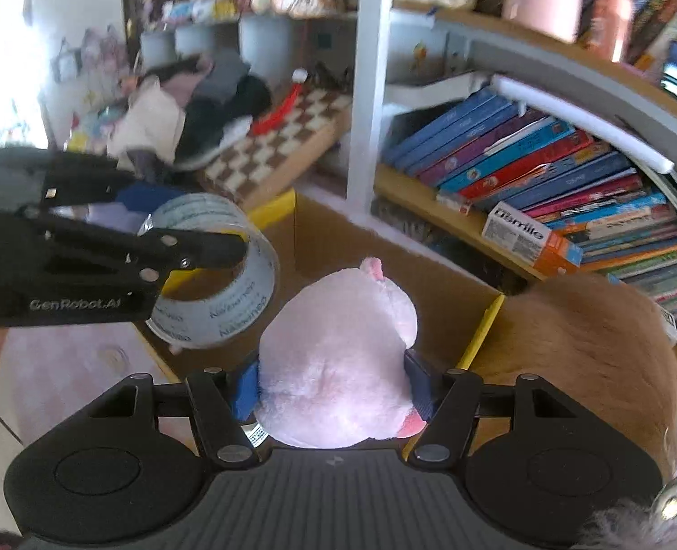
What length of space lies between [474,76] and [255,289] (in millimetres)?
384

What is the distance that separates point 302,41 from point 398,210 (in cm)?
55.6

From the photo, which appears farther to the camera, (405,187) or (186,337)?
(405,187)

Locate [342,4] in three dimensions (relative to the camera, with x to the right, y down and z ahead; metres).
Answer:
(0.009, -0.442, 0.420)

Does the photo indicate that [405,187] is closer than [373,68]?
No

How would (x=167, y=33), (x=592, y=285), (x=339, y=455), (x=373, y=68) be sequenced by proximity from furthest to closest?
(x=167, y=33), (x=373, y=68), (x=592, y=285), (x=339, y=455)

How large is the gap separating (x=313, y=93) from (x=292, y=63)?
0.969ft

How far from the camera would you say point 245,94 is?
0.580 m

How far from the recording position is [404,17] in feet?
1.162

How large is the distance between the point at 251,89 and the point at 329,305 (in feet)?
2.037

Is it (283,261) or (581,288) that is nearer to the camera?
(581,288)

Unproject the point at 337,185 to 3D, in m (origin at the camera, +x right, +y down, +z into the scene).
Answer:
(-0.002, -0.165, 0.607)

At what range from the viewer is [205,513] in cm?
4.0

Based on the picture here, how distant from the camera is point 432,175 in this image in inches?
20.06

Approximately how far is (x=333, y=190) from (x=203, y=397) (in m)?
0.545

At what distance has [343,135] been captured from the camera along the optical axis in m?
0.560

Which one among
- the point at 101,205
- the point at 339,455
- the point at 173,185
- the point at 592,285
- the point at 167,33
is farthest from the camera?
the point at 167,33

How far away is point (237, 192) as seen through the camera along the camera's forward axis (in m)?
0.469

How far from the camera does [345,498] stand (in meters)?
0.046

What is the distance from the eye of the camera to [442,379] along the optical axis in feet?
0.317

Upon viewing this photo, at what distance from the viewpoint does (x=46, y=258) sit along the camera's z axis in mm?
83

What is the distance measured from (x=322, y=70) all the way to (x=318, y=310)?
0.684 m

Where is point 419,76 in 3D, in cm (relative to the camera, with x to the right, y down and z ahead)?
(14.7, -35.7, 51.9)
